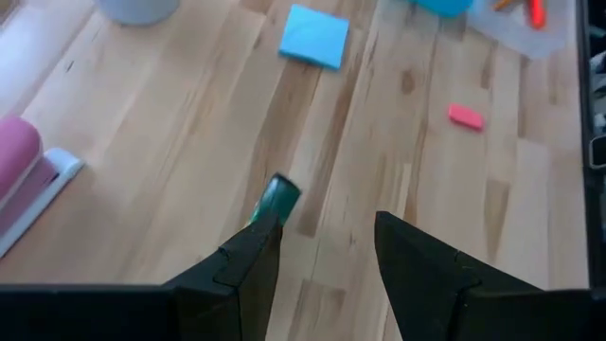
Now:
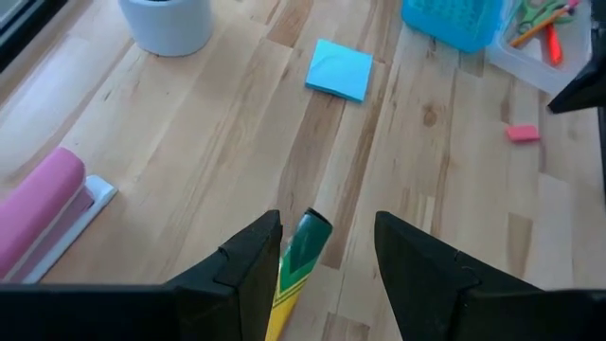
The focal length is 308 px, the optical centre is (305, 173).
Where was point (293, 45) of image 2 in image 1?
[266, 12]
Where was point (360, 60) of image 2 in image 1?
[336, 26]
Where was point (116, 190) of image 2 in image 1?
[83, 163]
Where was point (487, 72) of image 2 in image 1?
[467, 37]
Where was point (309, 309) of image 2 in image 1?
[284, 276]
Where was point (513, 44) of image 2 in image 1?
[496, 8]
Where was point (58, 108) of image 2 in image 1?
[16, 79]
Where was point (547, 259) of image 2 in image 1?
[523, 222]
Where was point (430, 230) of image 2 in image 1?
[407, 198]
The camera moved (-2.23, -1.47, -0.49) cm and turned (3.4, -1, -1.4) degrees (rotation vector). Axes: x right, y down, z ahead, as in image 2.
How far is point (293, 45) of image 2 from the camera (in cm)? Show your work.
In image 1: (266, 12)
Lens distortion: small
Corrected for the turn = (266, 12) rotated by (-3.4, 1, 1.4) degrees = (276, 34)
Disparity in x = 276 − 293 = -17 px
Pixels from centre = 276 − 305 = -29 px
Depth = (focal length × move right − pixels from centre × move ahead) ÷ disparity = (308 × (-2.23) − (-29) × (-0.49)) ÷ (-17) = (-686.84 − 14.21) ÷ (-17) = -701.05 ÷ (-17) = 41.2 cm
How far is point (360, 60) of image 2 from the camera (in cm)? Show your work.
In image 1: (336, 26)
Lens distortion: small
Corrected for the turn = (336, 26) rotated by (-3.4, 1, 1.4) degrees = (344, 48)
Disparity in x = 344 − 360 = -16 px
Pixels from centre = 344 − 305 = 39 px
Depth = (focal length × move right − pixels from centre × move ahead) ÷ disparity = (308 × (-2.23) − 39 × (-0.49)) ÷ (-16) = (-686.84 − (-19.11)) ÷ (-16) = -667.73 ÷ (-16) = 41.7 cm
